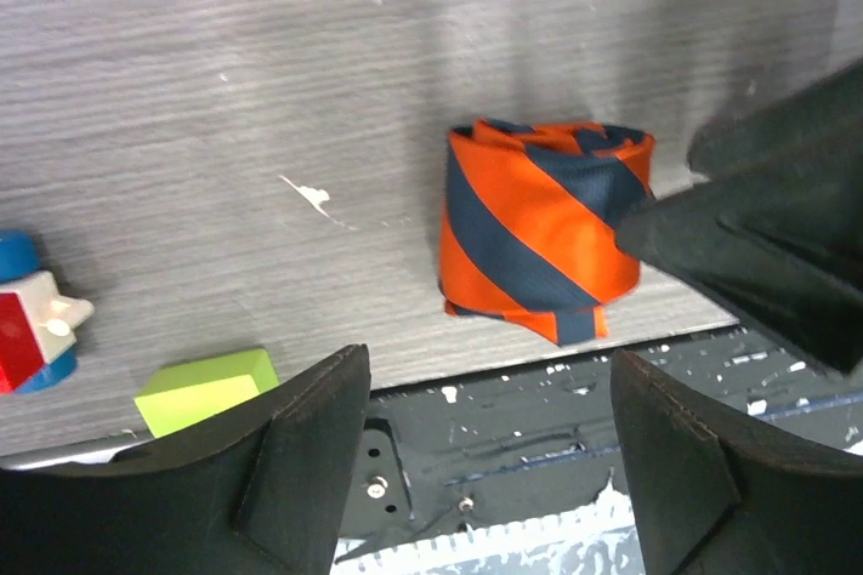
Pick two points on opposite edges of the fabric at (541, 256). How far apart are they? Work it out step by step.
True size ≈ 9.1 cm
Endpoints: (536, 332), (552, 125)
Size in pixels = sqrt((552 - 536)^2 + (332 - 125)^2) = 208 px
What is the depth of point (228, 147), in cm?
20.5
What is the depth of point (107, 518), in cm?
5.1
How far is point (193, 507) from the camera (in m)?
0.063
